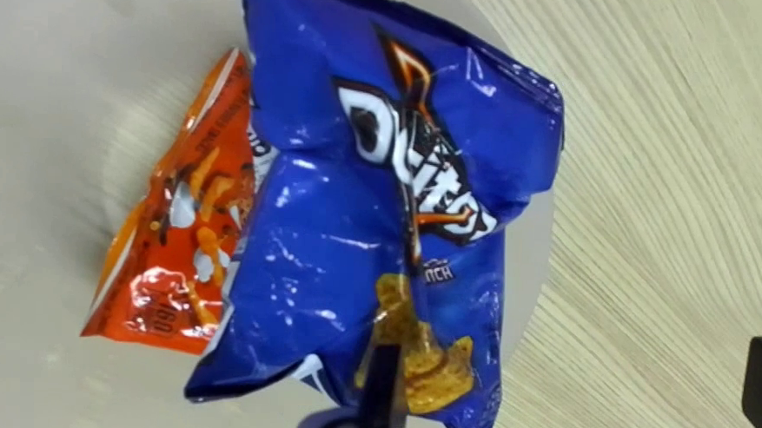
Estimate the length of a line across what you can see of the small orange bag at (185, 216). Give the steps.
Physical size ≈ 11.6 cm
Opposite edges: (143, 345), (240, 51)
Apparent size = √((240 - 143)² + (345 - 51)²) = 310 px
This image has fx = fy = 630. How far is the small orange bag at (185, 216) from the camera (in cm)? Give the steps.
Depth = focal length × physical size / apparent size = 630 × 11.6 / 310 = 23.6 cm
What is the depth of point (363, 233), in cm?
19.1
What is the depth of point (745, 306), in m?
0.463
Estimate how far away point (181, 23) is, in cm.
23.8
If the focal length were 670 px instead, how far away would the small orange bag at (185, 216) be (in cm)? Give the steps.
Depth = focal length × physical size / apparent size = 670 × 11.6 / 310 = 25.1 cm
